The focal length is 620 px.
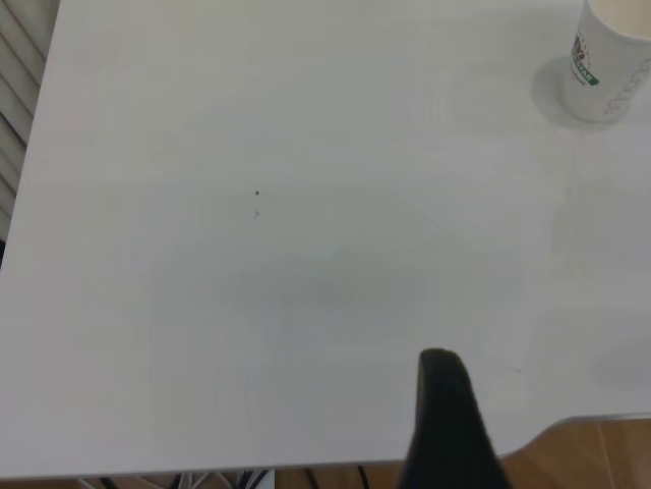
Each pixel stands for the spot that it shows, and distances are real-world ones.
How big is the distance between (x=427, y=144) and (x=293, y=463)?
0.30m

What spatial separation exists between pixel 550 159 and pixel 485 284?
140mm

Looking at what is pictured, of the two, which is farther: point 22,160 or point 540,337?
point 22,160

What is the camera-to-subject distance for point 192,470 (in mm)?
452

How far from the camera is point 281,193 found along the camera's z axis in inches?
21.69

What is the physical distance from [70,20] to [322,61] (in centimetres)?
26.6

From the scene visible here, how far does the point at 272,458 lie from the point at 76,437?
0.14 meters

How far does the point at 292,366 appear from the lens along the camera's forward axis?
18.98 inches

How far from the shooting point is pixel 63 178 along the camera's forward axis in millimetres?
562

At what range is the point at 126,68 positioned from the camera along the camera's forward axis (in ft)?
2.02

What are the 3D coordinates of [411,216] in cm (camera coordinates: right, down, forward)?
(6.8, -3.1, 53.8)

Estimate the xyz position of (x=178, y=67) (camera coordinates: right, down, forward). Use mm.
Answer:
(-151, -181, 617)

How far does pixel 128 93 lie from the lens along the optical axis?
604 millimetres

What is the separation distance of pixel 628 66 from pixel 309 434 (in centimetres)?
37.3

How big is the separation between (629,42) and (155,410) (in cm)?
44.5

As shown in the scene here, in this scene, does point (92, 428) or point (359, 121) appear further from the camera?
point (359, 121)

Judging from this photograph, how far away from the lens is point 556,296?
0.50 m

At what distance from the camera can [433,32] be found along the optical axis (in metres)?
0.63

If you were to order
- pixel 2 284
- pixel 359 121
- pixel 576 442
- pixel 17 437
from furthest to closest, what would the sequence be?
1. pixel 576 442
2. pixel 359 121
3. pixel 2 284
4. pixel 17 437

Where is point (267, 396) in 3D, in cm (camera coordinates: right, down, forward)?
(-4.9, 11.0, 47.2)

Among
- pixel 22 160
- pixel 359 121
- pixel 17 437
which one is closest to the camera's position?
pixel 17 437

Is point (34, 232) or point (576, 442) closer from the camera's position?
point (34, 232)

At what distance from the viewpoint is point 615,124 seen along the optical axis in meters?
0.57
